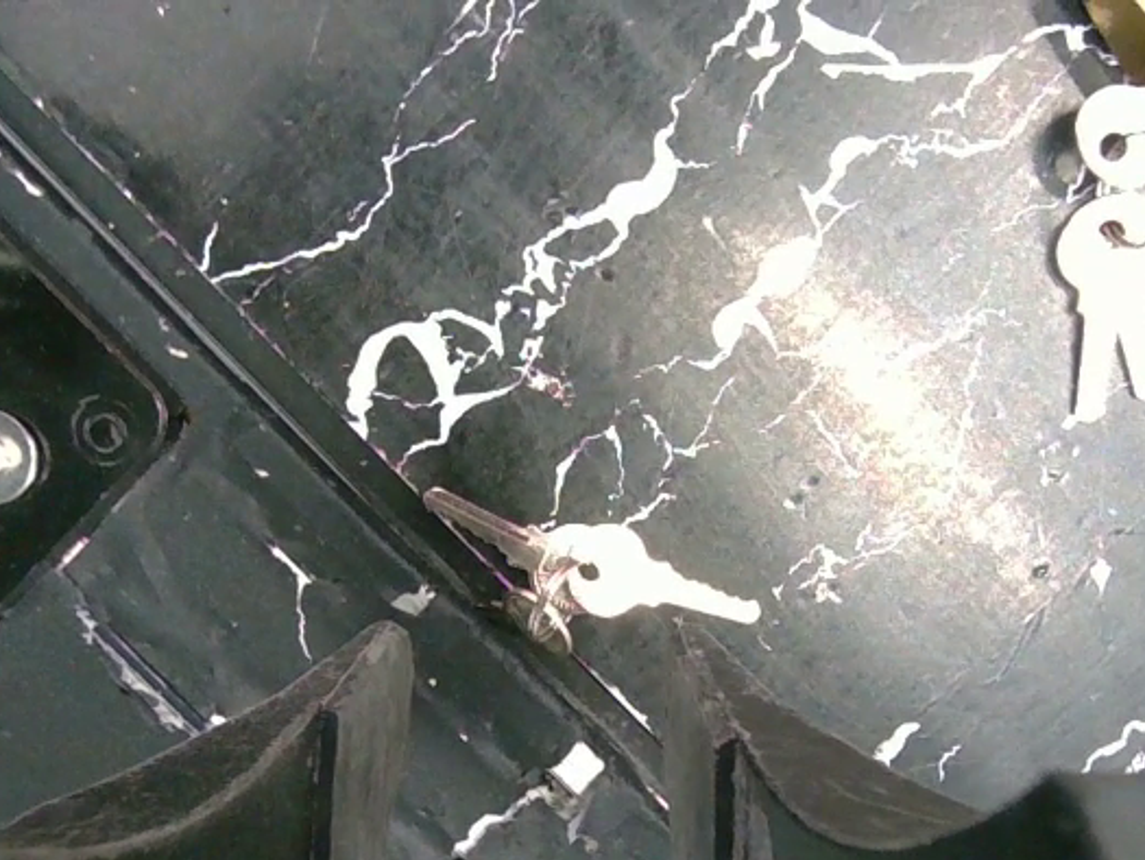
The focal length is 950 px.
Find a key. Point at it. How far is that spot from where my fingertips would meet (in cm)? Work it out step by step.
Where the fingertips would meet: at (529, 646), depth ≈ 14.9 cm
Key: at (1106, 249), depth ≈ 19.7 cm
Forward = object depth - fingertip depth = 19.7 - 14.9 = 4.8 cm
Right of the fingertips ≈ 11.8 cm
Down from the fingertips ≈ -7.7 cm
Total distance = sqrt(forward^2 + right^2 + down^2) = sqrt(4.8^2 + 11.8^2 + (-7.7)^2) = 14.9 cm
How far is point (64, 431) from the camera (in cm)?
20.1
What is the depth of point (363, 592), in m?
0.212
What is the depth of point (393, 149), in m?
0.196
